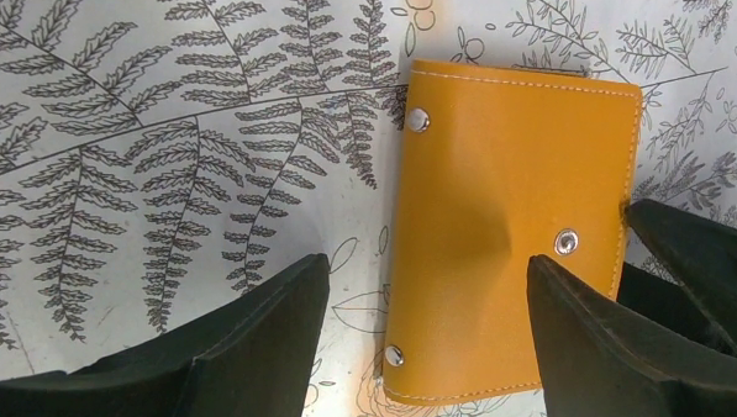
Question: Give me the range from the camera to the surface at [106, 380].
Answer: 65mm

Question: what depth is the surface at [67, 310] at
Answer: 129mm

Question: Taking the surface at [80, 61] as the reference, how far behind it is the surface at [522, 109] in depth?
Answer: 32mm

Question: What's the range from the camera to the surface at [472, 190]?
Answer: 150mm

Question: From this vantage point, how far off is the surface at [553, 179]?
Answer: 158mm

Question: What's the depth of the surface at [241, 214] in this frame?
Answer: 141mm

Question: Between the surface at [106, 380] and the surface at [522, 109], how far is it?
Answer: 121mm

Question: In the actual world, the surface at [80, 61] is how far from the surface at [67, 310]?
Answer: 56mm

